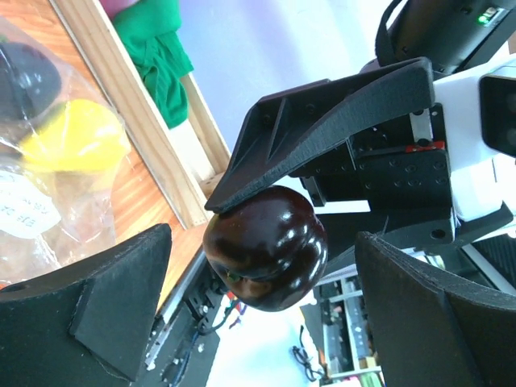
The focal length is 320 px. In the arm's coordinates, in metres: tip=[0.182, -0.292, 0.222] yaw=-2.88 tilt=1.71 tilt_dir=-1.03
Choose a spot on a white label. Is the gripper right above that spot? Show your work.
White label: at (29, 213)
Spot straight below the gripper: (261, 235)
Error right in the image ≈ -0.051 m
Error up in the image ≈ 0.030 m
Image right, in the arm's axes = (cos(yaw), sin(yaw)) = (cos(-2.88), sin(-2.88)) = (-0.966, -0.259)
Image up, in the arm's axes = (-sin(yaw), cos(yaw)) = (0.259, -0.966)
Move = error right · image right + error up · image up = -0.051 · (-0.966, -0.259) + 0.030 · (0.259, -0.966) = (0.057, -0.016) m
Goal = tip + move = (0.182, -0.292) + (0.057, -0.016) = (0.239, -0.308) m
Length of the move = √(0.057² + (-0.016)²) = 0.059 m
Lined up (within 0.02 m)? 0.059 ≥ 0.02, so no
